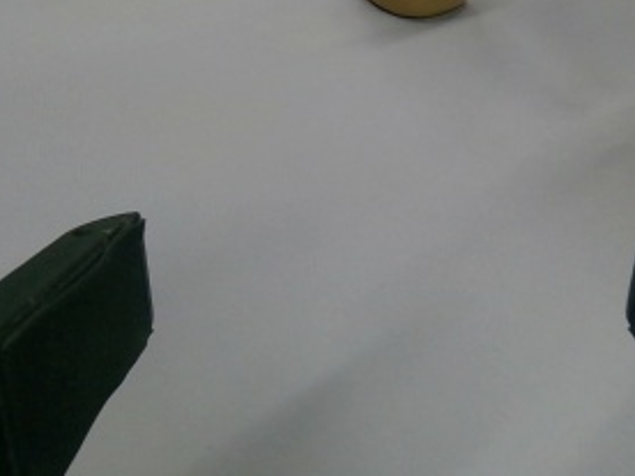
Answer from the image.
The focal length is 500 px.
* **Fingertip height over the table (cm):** 6.3
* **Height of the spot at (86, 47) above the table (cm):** 0.0
